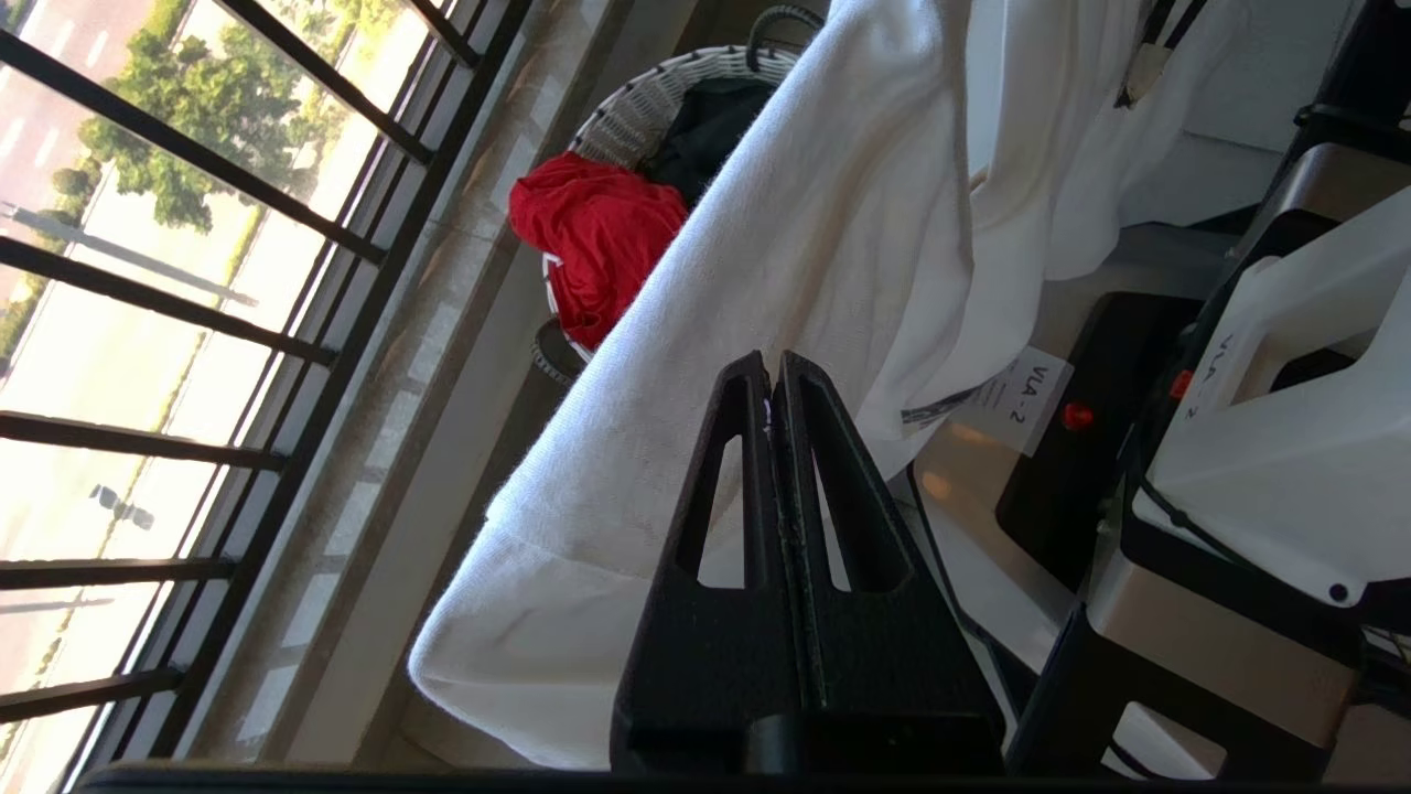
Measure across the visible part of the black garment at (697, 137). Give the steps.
Real size ≈ 13.5 cm
Edges: (666, 183), (738, 79)
Size in the image = √((738 − 666)² + (183 − 79)²) = 126 px
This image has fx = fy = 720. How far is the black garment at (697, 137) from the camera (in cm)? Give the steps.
Distance from the camera = focal length × real size ÷ size in the image = 720 × 13.5 ÷ 126 = 77.1 cm
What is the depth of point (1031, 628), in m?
0.695
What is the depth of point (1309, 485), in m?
0.341
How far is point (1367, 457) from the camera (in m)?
0.291
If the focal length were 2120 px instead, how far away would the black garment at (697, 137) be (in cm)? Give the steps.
Distance from the camera = focal length × real size ÷ size in the image = 2120 × 13.5 ÷ 126 = 227.1 cm
